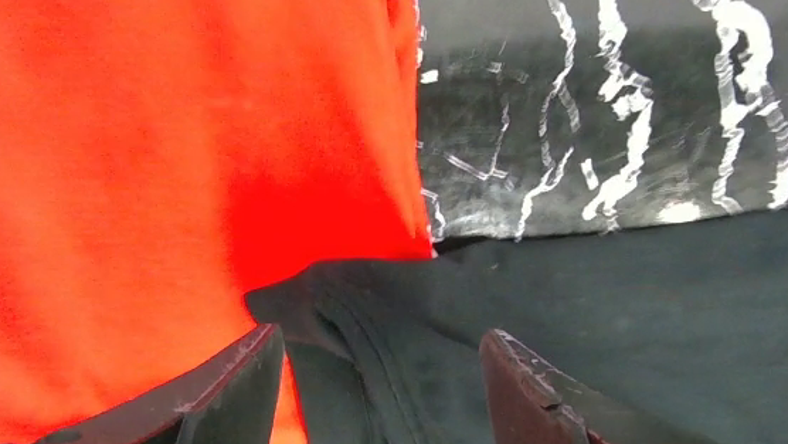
### Would the red t-shirt at 175,107 be left of centre in a horizontally flipped copy of this image?
no

### Would a gripper starting at the left edge of the image have more or less risk of hitting the black cloth at 703,324 than one at the right edge?
less

### If the black cloth at 703,324 were knocked straight sideways toward the farther of the photo's left and right edges, which edge would it head for, left or right?
left

### Which side of the red t-shirt at 175,107 do I nudge, right or left, so it ends up farther from the middle of the image?
right

